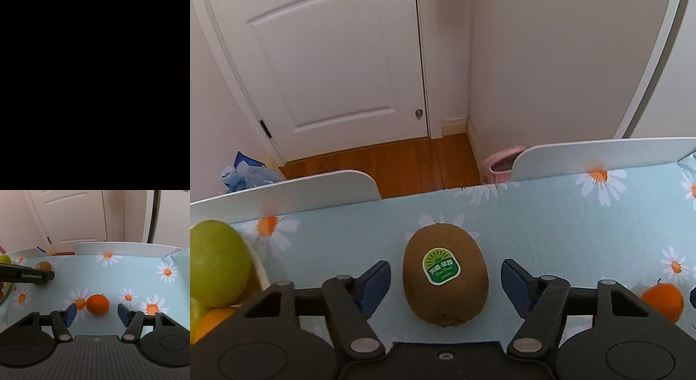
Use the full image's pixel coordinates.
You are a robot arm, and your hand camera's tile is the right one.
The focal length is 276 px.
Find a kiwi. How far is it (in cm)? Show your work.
Position in the image: (445, 275)
Opposite edges: (403, 275), (487, 275)
Size in the image = 487 - 403 = 84 px
True size ≈ 4.7 cm
Depth = focal length * true size / size in the image = 276 * 4.7 / 84 = 15.4 cm
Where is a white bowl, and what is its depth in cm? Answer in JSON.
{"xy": [260, 271], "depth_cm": 14.4}
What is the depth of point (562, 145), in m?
0.196
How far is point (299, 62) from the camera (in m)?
0.863
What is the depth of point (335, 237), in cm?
19.5
